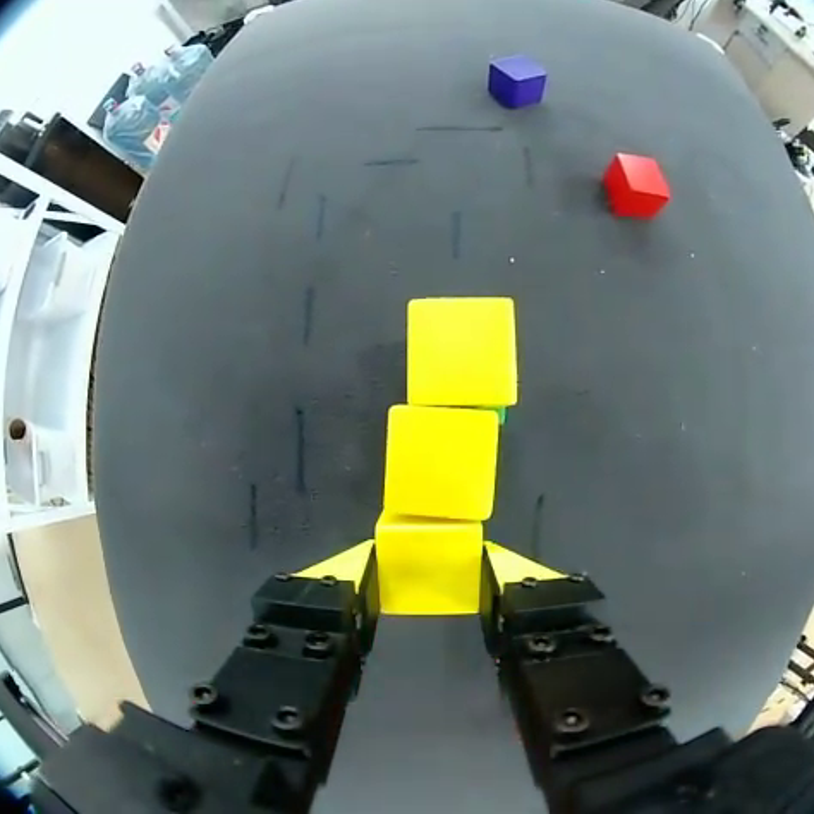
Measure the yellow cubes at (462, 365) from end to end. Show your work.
Actual size: about 3.0 cm
Edge pixels: (462, 297), (462, 406)
Apparent size = 406 - 297 = 109 px
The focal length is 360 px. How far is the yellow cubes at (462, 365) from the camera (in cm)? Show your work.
Distance = focal length * actual size / apparent size = 360 * 3.0 / 109 = 9.9 cm
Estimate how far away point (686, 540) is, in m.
0.171
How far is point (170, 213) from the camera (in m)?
0.209
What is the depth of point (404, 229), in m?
0.192
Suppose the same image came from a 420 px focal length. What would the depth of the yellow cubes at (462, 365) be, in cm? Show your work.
Distance = focal length * actual size / apparent size = 420 * 3.0 / 109 = 11.6 cm
